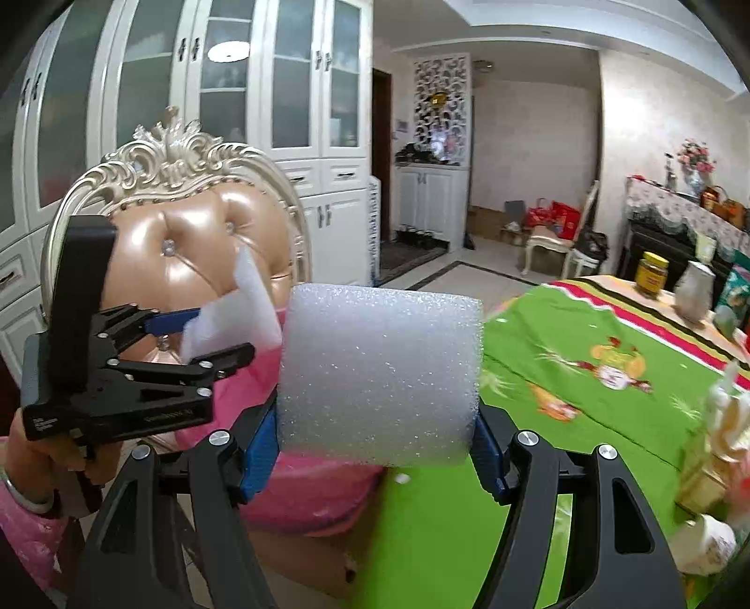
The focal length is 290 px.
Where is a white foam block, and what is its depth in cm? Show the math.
Position in the image: (378, 379)
Edge pixels: (281, 368), (477, 384)
Size in the image = √((477 - 281)² + (384 - 368)²) = 197 px
Physical size ≈ 6.9 cm
Distance = focal length · physical size / size in the image = 290 · 6.9 / 197 = 10.2 cm
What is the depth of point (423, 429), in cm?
9.2
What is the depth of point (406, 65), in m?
2.62
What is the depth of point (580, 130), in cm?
238.7
